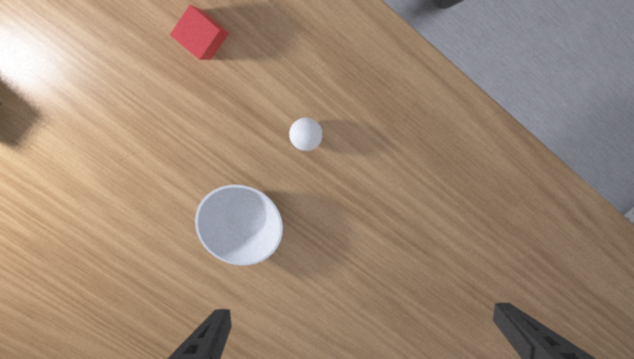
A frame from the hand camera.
Distance from the end of the fingers to the bowl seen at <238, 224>, please.
=> ~37.7 cm
The ball — left of the gripper or not? Write 1 for yes and 0 for no.
=> 1
Euclidean distance, fingertips → point <217, 22>?
=> ~38.2 cm
aligned with point <324, 194> within 5 cm? Write 1 for yes and 0 for no.
=> 0
